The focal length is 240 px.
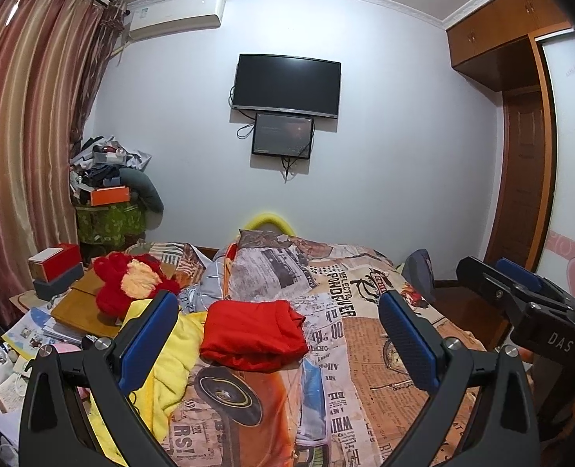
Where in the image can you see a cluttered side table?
(77,307)

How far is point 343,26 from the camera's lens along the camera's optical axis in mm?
1294

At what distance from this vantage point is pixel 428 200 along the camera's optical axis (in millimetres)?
1694

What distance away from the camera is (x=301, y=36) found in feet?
4.363

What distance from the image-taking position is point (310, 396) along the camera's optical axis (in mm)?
373

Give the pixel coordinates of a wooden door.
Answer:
(521, 175)

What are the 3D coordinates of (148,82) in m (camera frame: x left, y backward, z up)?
(1.100, -1.397, 1.192)

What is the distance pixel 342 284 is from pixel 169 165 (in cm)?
150.0

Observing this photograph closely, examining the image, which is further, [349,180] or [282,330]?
[349,180]

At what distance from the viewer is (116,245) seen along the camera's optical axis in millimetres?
1277

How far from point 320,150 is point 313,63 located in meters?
0.640

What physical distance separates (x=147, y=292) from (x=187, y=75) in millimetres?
1615

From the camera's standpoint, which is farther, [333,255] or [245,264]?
[333,255]

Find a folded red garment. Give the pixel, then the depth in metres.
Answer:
(253, 336), 0.466 metres

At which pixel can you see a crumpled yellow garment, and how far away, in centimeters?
[168, 367], 36.2 centimeters

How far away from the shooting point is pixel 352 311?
2.022 feet

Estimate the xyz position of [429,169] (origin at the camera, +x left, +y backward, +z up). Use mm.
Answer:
(-1135, -1623, 494)

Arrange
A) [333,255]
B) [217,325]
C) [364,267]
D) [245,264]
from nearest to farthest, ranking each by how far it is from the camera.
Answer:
1. [217,325]
2. [245,264]
3. [364,267]
4. [333,255]

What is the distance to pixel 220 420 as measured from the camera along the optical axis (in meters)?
0.297

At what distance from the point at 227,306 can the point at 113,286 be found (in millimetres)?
337

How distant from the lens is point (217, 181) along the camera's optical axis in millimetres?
1649
